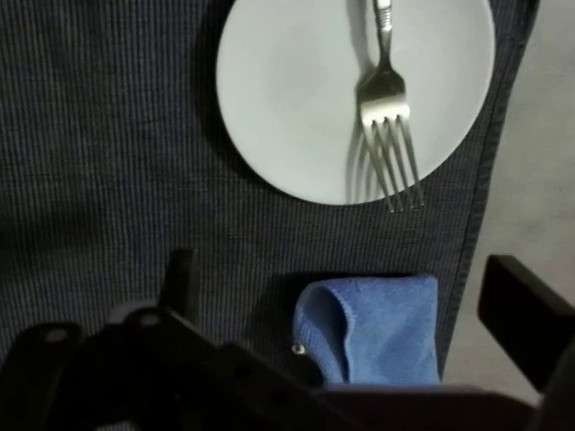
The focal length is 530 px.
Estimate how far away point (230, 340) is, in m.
0.334
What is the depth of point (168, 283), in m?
0.134
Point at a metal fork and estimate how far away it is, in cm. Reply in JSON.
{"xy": [384, 88], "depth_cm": 26.1}
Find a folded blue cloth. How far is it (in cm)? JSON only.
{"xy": [397, 331], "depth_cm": 30.4}
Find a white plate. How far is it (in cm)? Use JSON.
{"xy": [288, 79], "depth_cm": 26.0}
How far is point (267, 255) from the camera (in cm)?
31.0
